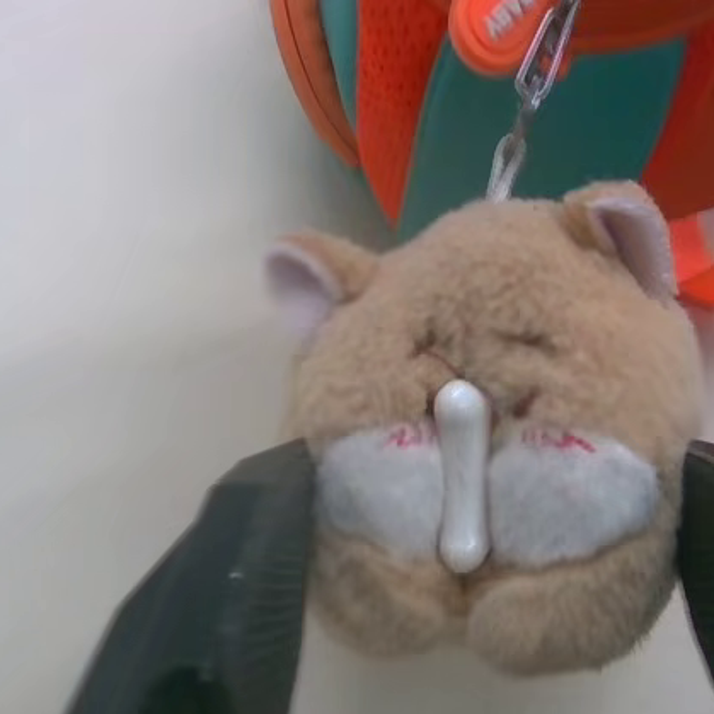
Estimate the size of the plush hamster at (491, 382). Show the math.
Physical size ≈ 7.0 cm
Opposite edges: (468, 204), (531, 674)
Apparent size = √((531 − 468)² + (674 − 204)²) = 474 px
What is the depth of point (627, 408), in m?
0.090
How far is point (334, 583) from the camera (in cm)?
9.6
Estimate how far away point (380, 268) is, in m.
0.106
